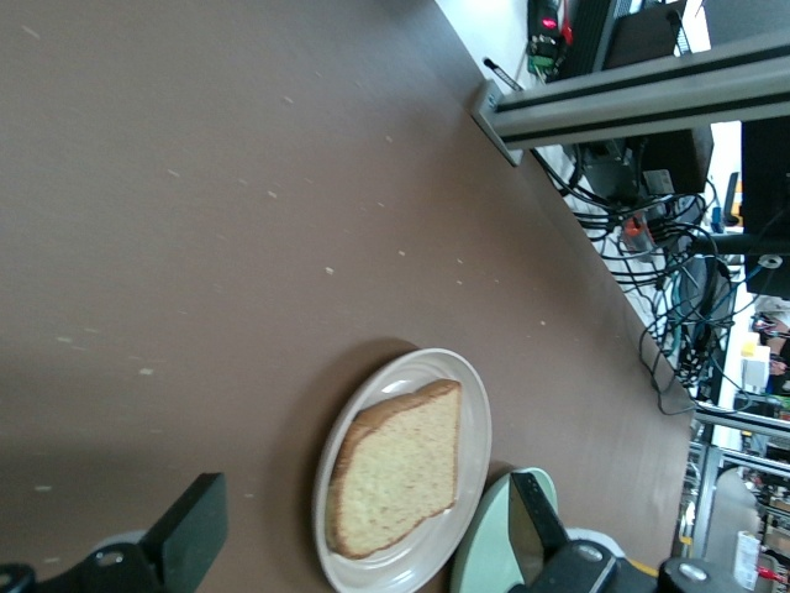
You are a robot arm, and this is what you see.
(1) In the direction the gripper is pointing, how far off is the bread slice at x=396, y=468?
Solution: The bread slice at x=396, y=468: 19.0 cm.
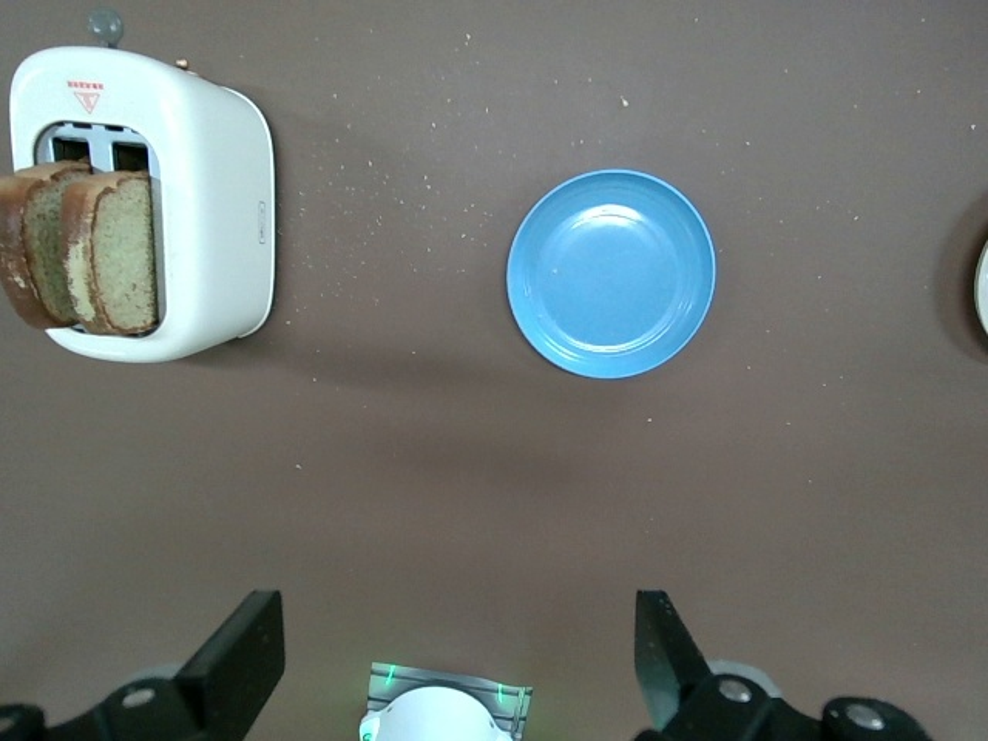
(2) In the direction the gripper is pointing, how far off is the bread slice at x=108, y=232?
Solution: The bread slice at x=108, y=232: 23.1 cm.
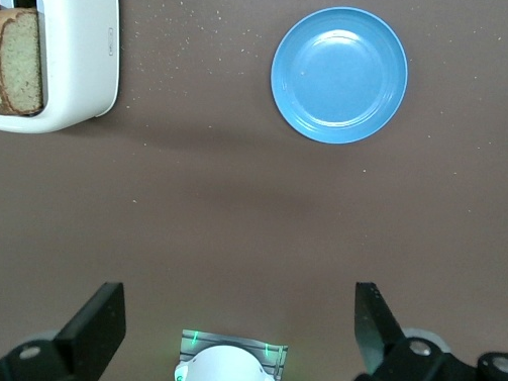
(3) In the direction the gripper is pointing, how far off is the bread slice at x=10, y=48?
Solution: The bread slice at x=10, y=48: 23.1 cm.
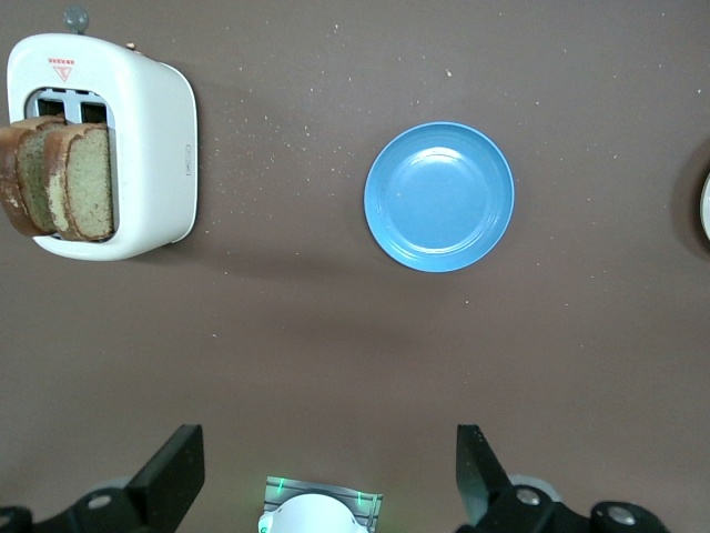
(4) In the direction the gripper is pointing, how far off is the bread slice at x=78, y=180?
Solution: The bread slice at x=78, y=180: 23.2 cm.
